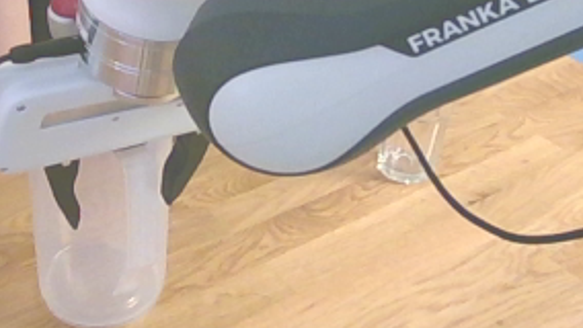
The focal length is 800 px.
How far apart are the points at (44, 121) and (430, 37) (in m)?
0.269
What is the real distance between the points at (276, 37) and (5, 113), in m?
0.214
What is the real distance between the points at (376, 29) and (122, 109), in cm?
24.1
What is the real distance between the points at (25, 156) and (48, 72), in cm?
6.4
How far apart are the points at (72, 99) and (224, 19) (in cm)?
17.9
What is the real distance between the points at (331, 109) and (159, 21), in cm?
13.8
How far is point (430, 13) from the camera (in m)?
0.309
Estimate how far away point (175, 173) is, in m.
0.613
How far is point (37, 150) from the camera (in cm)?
50.6
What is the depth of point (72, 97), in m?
0.484
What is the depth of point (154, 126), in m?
0.538
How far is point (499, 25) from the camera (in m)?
0.309
